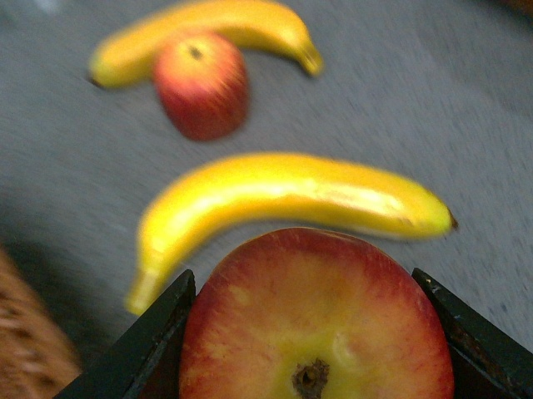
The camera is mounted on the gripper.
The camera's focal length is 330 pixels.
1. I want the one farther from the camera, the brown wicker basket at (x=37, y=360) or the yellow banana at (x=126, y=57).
yellow banana
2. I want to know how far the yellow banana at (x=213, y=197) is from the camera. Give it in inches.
7.6
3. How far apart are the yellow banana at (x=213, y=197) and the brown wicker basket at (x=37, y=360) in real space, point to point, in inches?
4.3
